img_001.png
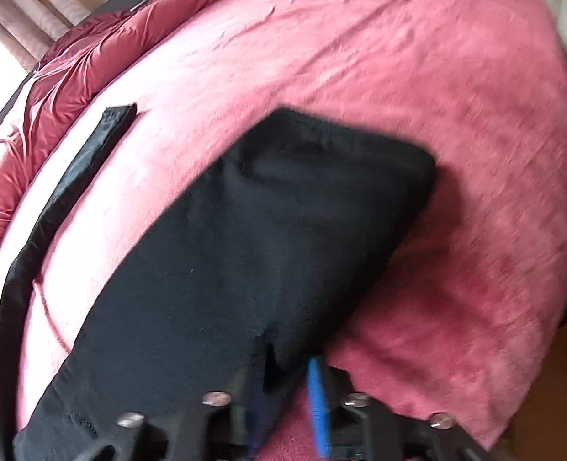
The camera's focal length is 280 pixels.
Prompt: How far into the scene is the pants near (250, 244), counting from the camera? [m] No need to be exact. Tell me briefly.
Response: That's 0.14 m.

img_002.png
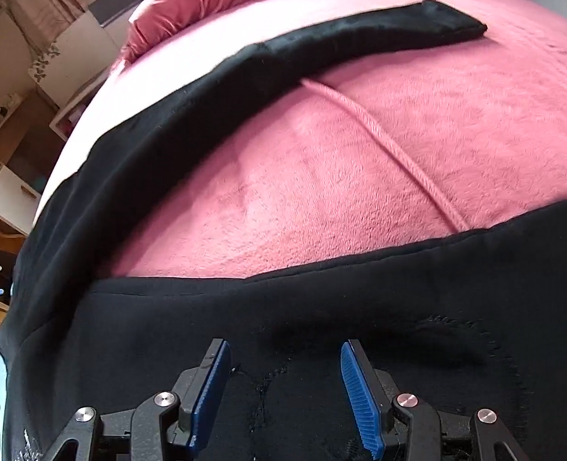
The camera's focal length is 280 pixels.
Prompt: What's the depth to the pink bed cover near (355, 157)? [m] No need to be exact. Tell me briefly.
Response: That's 0.17 m.

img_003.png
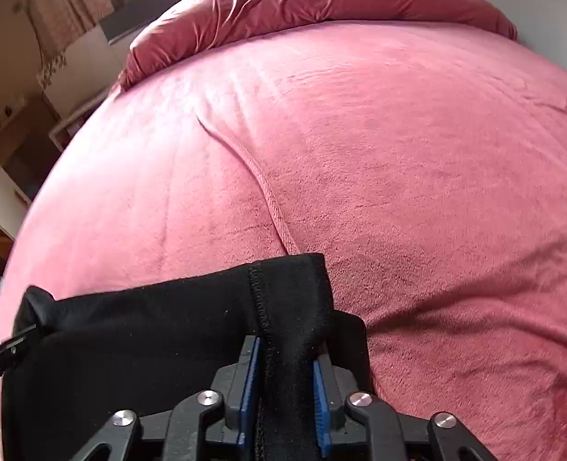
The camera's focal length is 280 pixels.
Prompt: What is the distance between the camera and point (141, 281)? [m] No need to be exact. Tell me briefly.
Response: I'd estimate 0.21 m.

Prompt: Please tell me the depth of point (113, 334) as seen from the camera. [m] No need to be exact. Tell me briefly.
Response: It's about 0.15 m away.

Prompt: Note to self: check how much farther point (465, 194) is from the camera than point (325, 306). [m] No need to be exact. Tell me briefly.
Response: Roughly 0.08 m.

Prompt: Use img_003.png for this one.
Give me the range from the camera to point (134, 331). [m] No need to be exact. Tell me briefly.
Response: Roughly 0.14 m.

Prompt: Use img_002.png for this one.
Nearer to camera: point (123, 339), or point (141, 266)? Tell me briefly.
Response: Point (123, 339) is nearer the lens.

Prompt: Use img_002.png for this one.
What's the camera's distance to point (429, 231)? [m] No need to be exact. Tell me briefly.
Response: Roughly 0.13 m.

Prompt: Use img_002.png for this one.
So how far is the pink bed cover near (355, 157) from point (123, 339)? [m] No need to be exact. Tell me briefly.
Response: ~0.19 m

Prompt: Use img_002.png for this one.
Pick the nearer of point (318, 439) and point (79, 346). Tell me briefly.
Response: The nearer one is point (318, 439).

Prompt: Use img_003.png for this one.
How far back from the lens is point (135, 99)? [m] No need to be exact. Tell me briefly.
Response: Estimated at 0.63 m.

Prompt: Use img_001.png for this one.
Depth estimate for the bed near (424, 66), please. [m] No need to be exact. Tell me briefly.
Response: Depth: 0.17 m.

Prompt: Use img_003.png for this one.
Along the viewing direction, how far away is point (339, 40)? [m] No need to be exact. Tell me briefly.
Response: Close to 0.56 m.

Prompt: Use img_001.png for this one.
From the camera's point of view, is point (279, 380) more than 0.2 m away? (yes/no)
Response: No.

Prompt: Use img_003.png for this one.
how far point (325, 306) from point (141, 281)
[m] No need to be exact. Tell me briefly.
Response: Estimated: 0.17 m.

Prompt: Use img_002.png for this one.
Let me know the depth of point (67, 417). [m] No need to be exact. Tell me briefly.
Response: 0.14 m, roughly.

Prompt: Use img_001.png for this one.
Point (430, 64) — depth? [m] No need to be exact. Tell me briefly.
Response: Somewhere near 0.17 m.

